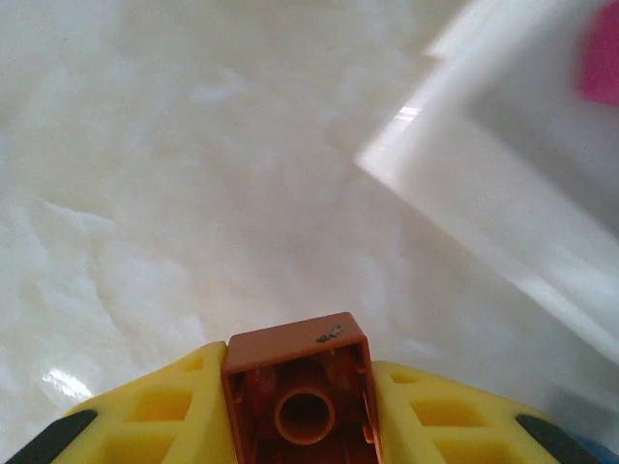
<question>Find the depth of the surface at (188, 87). Tell me briefly.</question>
<answer>Maybe 12.9 cm.</answer>
<question>How far do you reckon the surface at (119, 204) is from the surface at (604, 166)? Answer in a sentence.</question>
<answer>I get 18.0 cm.</answer>
<question>distance camera the surface at (119, 204)
Tell me briefly.</question>
<answer>12.9 cm.</answer>
<question>What's the distance to the surface at (604, 166) from the camera position? Tell me briefly.</question>
<answer>Roughly 14.5 cm.</answer>
<question>quick check: the surface at (310, 447) or the surface at (327, 291) closer to cam? Tell me briefly.</question>
<answer>The surface at (310, 447), I think.</answer>
<question>Estimate the camera's range to the surface at (532, 88). Tell me briefly.</question>
<answer>Close to 13.9 cm.</answer>
<question>Please tell me the depth of the surface at (479, 189) as seen from the camera. Tell me briefly.</question>
<answer>Somewhere near 14.1 cm.</answer>
